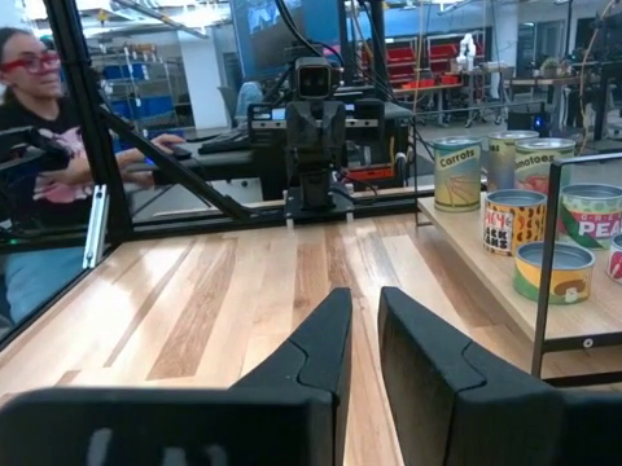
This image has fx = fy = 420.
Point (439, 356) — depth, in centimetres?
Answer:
It's about 6.8 centimetres away.
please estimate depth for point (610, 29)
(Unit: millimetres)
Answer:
3550 millimetres from the camera.
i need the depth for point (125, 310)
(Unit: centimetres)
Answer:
I'd estimate 51.7 centimetres.
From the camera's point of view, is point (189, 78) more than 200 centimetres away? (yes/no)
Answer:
yes
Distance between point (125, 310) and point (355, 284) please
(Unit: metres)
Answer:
It comes to 0.283 metres.
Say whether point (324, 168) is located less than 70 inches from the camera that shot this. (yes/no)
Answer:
yes
